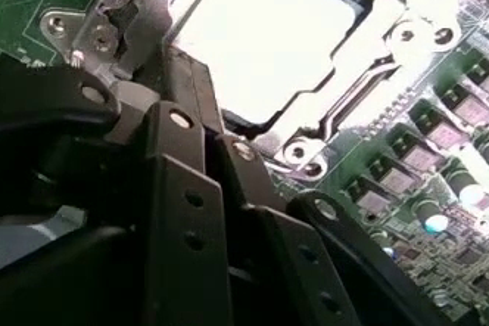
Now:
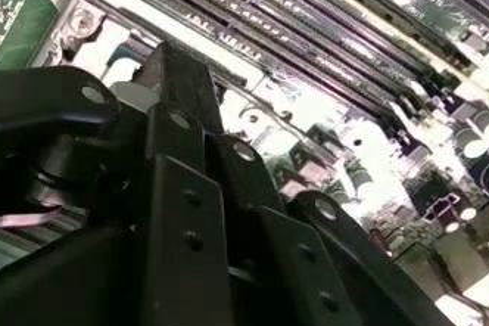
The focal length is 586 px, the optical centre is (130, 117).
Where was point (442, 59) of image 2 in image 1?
out of view
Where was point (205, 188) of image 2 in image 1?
on the gripper
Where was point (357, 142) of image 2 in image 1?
out of view
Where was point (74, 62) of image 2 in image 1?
out of view
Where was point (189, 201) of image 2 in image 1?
on the gripper
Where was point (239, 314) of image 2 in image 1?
on the gripper
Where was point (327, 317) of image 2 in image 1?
on the gripper
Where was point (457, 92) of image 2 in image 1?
out of view
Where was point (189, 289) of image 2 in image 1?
on the gripper
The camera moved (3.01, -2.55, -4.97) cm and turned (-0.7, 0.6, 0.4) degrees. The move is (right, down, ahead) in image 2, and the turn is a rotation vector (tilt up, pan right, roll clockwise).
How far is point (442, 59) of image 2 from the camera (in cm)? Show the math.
Same point in image 1: out of view, so can't triangulate
Depth by eye ~ 19.2 cm
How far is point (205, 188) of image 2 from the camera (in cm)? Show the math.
Same point in image 1: it moves with the camera, so can't triangulate
Depth by eye ~ 10.0 cm
